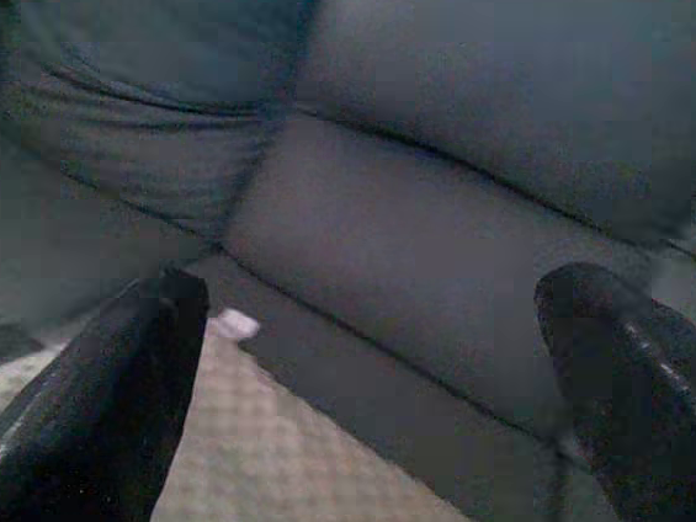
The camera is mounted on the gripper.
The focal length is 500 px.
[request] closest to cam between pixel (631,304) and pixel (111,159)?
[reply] Pixel (631,304)
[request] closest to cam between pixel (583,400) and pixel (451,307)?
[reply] Pixel (583,400)
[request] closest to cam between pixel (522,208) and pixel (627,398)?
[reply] Pixel (627,398)
